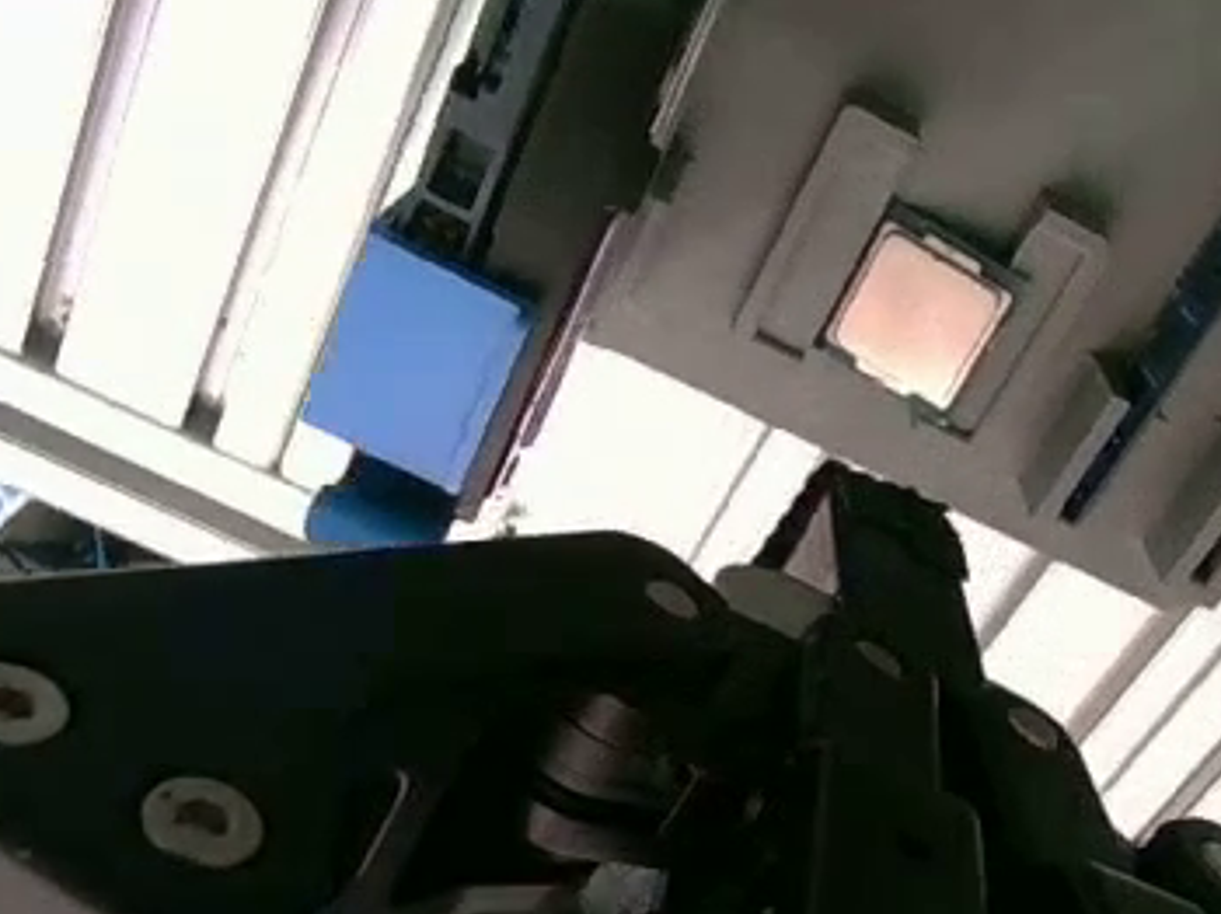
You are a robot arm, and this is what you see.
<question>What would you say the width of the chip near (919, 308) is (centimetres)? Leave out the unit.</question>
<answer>3.1</answer>
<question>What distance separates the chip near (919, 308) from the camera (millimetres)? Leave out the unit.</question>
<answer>304</answer>
